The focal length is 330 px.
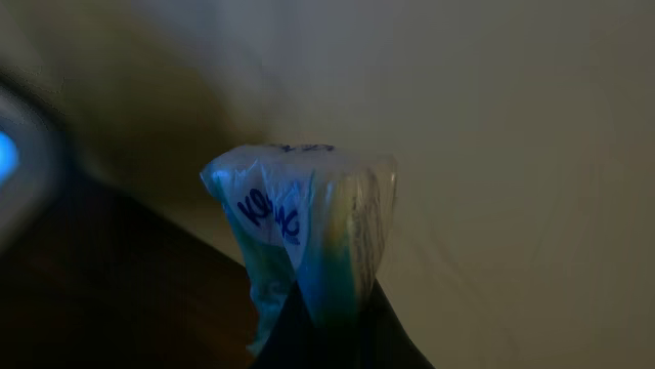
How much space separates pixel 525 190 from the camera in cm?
17.7

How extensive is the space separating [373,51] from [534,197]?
0.405 ft

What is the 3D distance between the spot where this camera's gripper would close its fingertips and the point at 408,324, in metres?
0.225

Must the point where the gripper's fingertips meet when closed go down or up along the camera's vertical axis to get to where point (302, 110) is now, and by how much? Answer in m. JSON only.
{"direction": "up", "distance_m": 0.069}

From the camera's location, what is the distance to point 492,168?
0.168m

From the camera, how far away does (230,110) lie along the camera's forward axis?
0.160 m

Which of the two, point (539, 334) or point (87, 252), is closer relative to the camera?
point (87, 252)

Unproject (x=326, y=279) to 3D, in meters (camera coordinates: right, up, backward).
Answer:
(0.001, -0.021, -0.073)

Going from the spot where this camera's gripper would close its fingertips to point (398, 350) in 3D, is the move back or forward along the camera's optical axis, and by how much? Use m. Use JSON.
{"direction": "back", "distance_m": 0.036}

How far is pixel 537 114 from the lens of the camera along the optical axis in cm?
14.2

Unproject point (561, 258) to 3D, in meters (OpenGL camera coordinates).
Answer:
(0.158, -0.050, -0.219)

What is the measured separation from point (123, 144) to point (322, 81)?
0.404 feet

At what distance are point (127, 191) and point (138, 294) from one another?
0.067 meters

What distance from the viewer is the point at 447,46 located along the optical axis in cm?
12.5

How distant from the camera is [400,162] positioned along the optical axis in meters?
0.172

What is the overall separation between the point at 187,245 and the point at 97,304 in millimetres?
67

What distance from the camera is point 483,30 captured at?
0.119 m

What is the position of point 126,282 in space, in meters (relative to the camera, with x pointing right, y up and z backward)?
(-0.122, -0.061, -0.203)

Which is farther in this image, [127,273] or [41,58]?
[127,273]

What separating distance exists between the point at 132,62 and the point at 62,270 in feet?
0.398

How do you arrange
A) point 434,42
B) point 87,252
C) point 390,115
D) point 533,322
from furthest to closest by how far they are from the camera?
point 533,322 → point 87,252 → point 390,115 → point 434,42

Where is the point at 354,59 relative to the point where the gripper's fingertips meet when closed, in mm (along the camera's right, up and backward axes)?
(12, 84, -39)

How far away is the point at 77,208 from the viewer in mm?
193

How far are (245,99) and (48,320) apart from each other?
0.499 ft

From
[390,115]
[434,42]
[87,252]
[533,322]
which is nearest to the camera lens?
[434,42]

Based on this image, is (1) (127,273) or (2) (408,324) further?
(2) (408,324)

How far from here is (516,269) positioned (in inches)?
9.05
